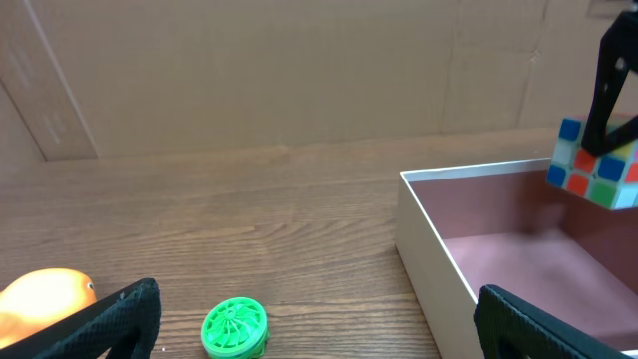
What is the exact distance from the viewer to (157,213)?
433 mm

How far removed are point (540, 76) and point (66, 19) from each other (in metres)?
0.777

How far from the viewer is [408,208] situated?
0.289 meters

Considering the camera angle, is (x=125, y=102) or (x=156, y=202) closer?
(x=156, y=202)

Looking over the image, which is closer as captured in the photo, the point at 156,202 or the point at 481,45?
the point at 156,202

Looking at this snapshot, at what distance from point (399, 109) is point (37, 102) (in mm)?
627

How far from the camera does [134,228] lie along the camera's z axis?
0.407 metres

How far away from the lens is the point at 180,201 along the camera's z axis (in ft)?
1.490

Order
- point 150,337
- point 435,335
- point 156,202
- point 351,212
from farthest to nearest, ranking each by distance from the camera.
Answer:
point 156,202 > point 351,212 > point 435,335 > point 150,337

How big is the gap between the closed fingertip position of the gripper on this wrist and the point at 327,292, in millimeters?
220

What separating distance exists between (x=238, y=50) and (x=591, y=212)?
508 millimetres

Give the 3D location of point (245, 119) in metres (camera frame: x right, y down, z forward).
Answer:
(-0.133, -0.110, 0.577)

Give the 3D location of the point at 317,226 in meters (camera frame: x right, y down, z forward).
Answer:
(-0.003, 0.055, 0.390)

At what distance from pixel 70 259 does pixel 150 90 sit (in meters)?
0.304

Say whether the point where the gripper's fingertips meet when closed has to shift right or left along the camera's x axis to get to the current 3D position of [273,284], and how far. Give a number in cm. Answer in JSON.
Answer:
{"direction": "left", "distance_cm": 4.4}

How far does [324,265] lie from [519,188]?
8.43 inches

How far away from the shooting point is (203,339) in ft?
0.784

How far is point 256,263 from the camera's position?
342 millimetres

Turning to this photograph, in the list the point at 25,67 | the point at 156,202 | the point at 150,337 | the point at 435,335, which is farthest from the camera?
the point at 25,67

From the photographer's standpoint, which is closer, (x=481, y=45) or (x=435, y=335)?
(x=435, y=335)

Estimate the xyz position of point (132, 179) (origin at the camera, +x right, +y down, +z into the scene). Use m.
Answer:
(-0.306, -0.003, 0.523)

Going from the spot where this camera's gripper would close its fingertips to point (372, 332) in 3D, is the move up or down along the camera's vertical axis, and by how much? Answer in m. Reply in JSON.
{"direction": "down", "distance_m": 0.091}

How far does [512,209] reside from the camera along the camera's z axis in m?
0.341

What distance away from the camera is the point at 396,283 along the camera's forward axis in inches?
12.09

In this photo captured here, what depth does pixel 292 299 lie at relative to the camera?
298 millimetres

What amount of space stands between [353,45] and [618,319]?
463 mm

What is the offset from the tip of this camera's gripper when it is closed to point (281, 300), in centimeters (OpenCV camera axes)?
(-3.5, 7.7, 20.3)
